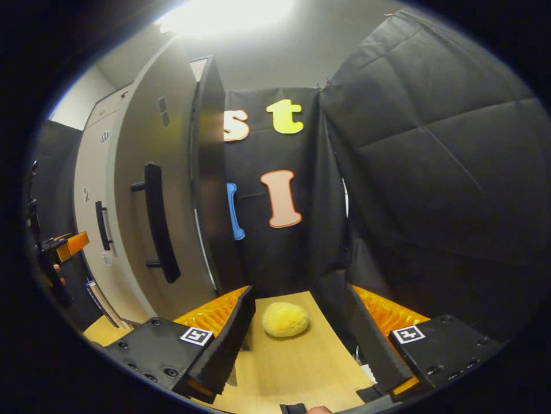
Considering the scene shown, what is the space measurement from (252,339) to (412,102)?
0.968 meters

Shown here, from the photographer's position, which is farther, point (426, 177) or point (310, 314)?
point (310, 314)

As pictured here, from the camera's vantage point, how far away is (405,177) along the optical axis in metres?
0.414

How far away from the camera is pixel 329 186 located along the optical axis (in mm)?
854

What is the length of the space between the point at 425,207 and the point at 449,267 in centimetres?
20.1

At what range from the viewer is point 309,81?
0.870 meters

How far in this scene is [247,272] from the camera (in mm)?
855

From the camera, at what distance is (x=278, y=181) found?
85.5cm

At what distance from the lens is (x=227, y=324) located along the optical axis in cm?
8.4

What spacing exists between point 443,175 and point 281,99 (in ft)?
2.904

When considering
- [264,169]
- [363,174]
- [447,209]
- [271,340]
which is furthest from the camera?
[264,169]

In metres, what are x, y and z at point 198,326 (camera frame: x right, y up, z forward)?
(-0.048, -0.077, 0.079)

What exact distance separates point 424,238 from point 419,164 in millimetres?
234

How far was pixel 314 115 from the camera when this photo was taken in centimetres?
85.6

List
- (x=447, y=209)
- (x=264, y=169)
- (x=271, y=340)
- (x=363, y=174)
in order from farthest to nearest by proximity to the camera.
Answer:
(x=264, y=169), (x=363, y=174), (x=271, y=340), (x=447, y=209)

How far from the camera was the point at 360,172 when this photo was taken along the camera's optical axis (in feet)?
2.140

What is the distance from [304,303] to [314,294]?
0.230 metres

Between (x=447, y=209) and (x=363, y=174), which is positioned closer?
(x=447, y=209)

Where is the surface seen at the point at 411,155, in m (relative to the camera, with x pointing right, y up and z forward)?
(0.356, 0.162, 0.373)

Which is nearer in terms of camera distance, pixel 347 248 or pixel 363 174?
pixel 363 174

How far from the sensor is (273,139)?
2.784 feet

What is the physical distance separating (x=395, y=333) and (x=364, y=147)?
65.5cm

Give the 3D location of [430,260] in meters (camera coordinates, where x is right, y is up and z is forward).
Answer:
(0.430, -0.171, 0.359)
